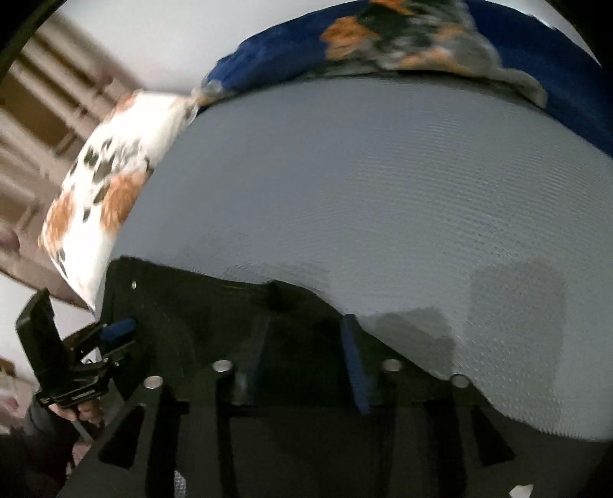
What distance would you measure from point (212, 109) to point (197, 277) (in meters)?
0.438

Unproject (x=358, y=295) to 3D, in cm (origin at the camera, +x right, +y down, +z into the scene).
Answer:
(3.6, 2.4, 15.8)

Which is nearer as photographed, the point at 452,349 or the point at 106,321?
the point at 452,349

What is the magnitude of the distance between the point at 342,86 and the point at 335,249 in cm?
25.3

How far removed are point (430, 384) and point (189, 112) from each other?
632 mm

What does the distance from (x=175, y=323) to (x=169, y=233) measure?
162mm

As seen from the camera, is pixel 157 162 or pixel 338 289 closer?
pixel 338 289

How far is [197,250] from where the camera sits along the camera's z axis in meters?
0.249

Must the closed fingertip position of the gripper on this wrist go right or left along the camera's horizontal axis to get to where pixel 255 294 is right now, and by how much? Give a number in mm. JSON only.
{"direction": "left", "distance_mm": 39}

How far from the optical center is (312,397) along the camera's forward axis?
0.109 meters

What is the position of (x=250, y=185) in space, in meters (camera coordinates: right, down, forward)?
(-0.061, -0.084, 0.250)

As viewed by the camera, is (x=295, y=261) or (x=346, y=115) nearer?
(x=295, y=261)

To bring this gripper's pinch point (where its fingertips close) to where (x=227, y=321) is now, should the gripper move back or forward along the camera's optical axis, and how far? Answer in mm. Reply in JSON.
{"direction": "forward", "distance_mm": 38}

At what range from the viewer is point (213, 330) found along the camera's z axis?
168 millimetres

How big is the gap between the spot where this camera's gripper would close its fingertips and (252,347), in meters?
0.044

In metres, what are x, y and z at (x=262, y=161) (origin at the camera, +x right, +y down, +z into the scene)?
(-0.050, -0.116, 0.259)

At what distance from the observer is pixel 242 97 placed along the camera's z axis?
15.17 inches

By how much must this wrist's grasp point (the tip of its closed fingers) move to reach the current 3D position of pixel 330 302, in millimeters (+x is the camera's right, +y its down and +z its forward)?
(17, -7, 36)

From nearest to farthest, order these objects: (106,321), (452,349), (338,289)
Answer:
1. (452,349)
2. (338,289)
3. (106,321)

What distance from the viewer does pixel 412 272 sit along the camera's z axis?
148 mm

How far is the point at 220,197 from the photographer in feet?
0.874

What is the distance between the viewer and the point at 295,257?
190 millimetres

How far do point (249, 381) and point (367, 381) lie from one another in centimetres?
4.1

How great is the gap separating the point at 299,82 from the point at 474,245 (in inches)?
14.22

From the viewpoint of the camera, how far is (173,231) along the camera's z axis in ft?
0.953

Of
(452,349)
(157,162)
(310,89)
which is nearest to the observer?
(452,349)

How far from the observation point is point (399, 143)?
19.0 cm
